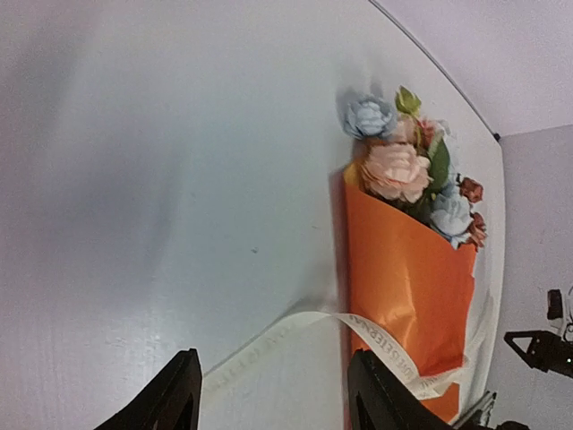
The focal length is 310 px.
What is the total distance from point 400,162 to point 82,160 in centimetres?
25.8

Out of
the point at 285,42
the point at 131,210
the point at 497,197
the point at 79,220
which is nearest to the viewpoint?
the point at 79,220

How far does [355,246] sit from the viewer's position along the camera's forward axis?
255mm

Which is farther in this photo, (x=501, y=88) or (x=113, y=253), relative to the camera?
(x=501, y=88)

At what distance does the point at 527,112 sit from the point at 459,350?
631mm

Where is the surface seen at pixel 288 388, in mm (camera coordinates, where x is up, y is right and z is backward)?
(-157, 9, -236)

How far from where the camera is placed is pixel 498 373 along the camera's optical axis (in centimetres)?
60.6

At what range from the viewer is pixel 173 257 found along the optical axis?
19.2 centimetres

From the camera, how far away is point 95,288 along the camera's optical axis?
0.528 ft

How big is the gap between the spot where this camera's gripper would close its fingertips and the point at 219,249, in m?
0.128

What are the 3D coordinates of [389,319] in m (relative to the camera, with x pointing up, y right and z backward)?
(-0.098, 0.098, -0.249)

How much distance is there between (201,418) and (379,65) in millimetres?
426

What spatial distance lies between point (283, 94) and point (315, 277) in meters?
0.163

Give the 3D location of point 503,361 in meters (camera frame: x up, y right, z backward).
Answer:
(-0.415, 0.614, -0.604)

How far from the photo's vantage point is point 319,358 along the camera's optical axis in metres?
0.258

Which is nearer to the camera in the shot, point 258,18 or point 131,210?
point 131,210

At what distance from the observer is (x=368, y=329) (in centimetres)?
24.6

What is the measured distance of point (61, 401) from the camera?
0.442ft

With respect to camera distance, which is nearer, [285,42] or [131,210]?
[131,210]

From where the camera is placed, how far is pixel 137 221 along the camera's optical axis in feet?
0.592

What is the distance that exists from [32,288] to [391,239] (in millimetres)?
270

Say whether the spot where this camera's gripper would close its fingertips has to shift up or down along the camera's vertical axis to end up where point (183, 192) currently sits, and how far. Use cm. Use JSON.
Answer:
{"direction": "up", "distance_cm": 6.4}

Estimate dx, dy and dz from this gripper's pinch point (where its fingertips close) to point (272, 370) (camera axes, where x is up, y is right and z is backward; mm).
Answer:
(-81, -5, -135)

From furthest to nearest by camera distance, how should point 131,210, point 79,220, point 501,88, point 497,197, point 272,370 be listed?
point 497,197, point 501,88, point 272,370, point 131,210, point 79,220

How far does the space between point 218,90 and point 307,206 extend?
121 mm

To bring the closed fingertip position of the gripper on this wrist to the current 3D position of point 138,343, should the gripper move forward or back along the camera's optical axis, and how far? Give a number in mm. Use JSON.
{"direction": "forward", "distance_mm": 79}

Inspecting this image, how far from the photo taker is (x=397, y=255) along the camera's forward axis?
0.250 meters
